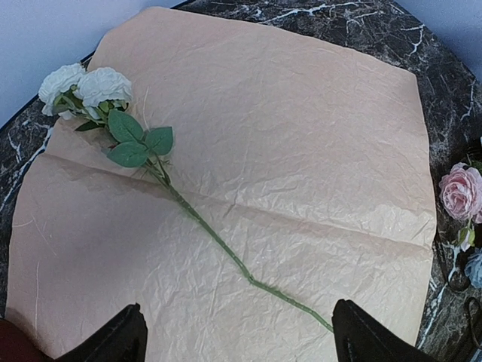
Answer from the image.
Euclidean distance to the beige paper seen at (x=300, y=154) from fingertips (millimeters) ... 232
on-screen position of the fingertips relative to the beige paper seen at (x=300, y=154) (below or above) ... below
